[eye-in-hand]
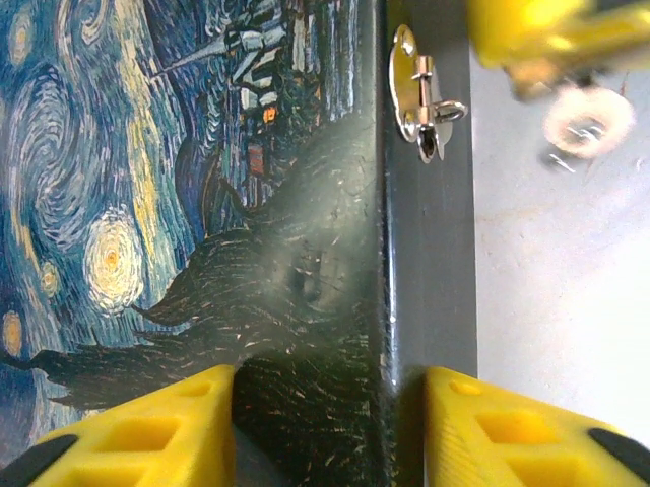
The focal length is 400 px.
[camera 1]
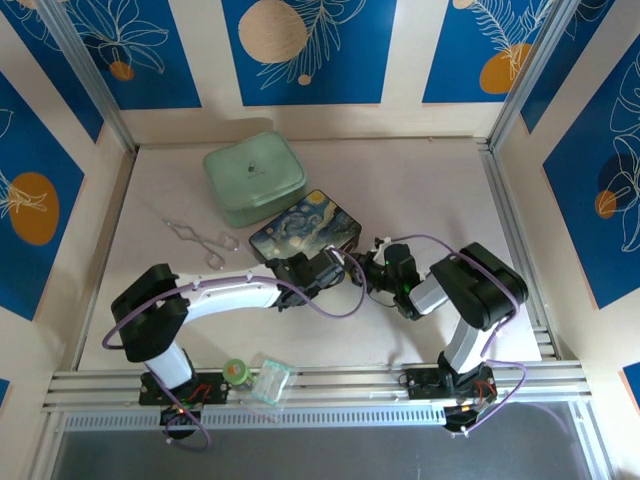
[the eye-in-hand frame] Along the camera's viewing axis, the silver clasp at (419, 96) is 8.0 centimeters out.
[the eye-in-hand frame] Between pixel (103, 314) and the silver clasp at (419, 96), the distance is 10.1 centimeters.
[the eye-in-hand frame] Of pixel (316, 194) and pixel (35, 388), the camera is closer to pixel (316, 194).
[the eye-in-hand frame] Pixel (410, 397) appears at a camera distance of 7.6 centimeters.
